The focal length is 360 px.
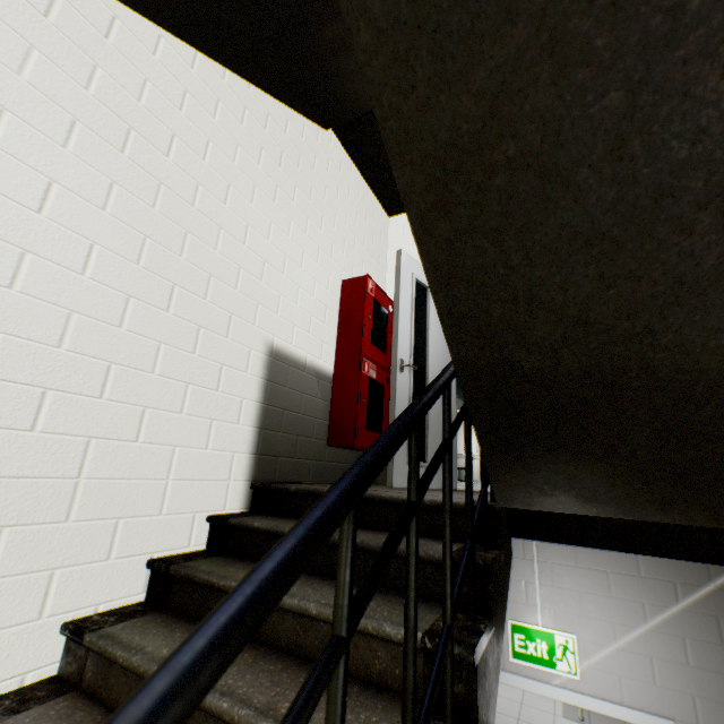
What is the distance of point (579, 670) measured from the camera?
2.68 metres

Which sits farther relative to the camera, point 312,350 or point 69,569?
point 312,350

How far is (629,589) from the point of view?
268 cm

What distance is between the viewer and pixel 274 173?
2.77 meters

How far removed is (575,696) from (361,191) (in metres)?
4.87

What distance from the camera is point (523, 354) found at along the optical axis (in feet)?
3.17

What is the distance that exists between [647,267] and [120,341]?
195cm

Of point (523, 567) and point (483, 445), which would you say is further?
point (523, 567)

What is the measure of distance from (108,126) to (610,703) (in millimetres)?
4656

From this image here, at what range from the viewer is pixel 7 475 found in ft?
4.26

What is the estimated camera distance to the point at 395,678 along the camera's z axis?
3.63 ft

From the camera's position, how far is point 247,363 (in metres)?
2.36

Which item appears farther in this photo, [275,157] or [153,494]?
[275,157]

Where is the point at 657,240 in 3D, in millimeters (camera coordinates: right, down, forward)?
(565, -232, 692)

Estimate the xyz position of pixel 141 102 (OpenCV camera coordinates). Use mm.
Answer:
(-1137, -1341, 1870)

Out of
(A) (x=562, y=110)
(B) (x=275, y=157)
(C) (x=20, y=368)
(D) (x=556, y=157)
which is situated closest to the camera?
(A) (x=562, y=110)

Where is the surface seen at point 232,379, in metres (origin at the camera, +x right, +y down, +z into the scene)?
(-0.80, 0.11, 2.24)

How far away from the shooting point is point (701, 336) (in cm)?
79

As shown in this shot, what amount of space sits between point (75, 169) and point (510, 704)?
29.3 ft

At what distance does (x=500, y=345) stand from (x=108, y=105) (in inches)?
82.8

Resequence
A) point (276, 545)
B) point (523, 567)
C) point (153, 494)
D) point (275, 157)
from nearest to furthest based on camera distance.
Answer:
point (276, 545) < point (153, 494) < point (275, 157) < point (523, 567)

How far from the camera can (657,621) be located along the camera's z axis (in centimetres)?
257

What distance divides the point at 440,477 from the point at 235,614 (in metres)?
3.07
